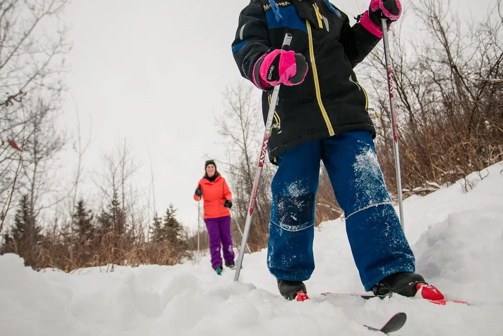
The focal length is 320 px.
The longest side of the ski pole @ x=260, y=167 is approximately 0.927 meters.
A grasp on the yellow zipper @ x=317, y=81 requires a jaw opening of about 0.014 meters.
The distance between the lens and the yellow zipper @ x=317, y=81 is 1.162 meters.
